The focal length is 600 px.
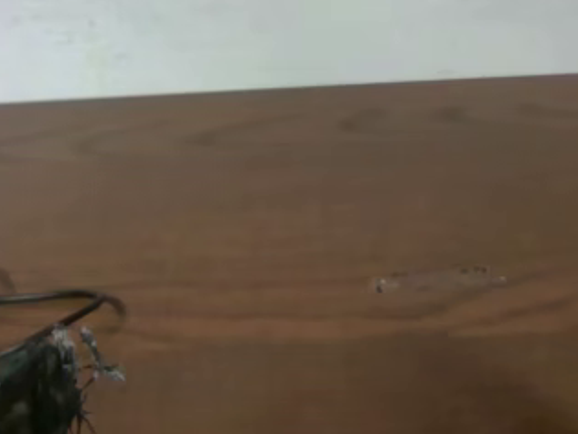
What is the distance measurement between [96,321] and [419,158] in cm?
26.6

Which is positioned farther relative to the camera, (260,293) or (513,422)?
(260,293)

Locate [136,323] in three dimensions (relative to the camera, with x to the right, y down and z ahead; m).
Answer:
(-0.086, 0.060, 0.356)

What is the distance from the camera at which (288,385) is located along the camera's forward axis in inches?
12.04

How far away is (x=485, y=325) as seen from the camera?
320 mm

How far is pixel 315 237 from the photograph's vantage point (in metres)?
0.404

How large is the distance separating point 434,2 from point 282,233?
0.970 feet

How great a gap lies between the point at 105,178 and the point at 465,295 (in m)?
0.305

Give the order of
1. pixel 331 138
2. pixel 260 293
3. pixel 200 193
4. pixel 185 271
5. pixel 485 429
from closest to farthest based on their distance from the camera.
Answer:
pixel 485 429, pixel 260 293, pixel 185 271, pixel 200 193, pixel 331 138

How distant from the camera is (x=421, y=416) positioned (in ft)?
0.919

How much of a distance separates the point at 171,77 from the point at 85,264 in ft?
0.908

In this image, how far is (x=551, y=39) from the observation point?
22.00 inches

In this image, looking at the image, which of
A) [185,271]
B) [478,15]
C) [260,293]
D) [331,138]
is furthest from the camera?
[478,15]

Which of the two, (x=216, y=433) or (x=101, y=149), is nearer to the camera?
(x=216, y=433)

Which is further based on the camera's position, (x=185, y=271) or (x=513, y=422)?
(x=185, y=271)

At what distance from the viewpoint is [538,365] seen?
294mm

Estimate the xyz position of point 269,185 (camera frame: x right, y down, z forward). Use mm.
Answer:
(-13, -24, 464)

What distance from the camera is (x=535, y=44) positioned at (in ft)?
1.851

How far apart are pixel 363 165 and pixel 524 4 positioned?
24.5 centimetres

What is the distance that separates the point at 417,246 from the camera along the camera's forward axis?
38.2cm

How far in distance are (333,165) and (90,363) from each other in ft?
0.768

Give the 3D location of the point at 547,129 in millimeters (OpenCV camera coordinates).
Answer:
(225, -76, 491)

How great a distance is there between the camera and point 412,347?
315mm
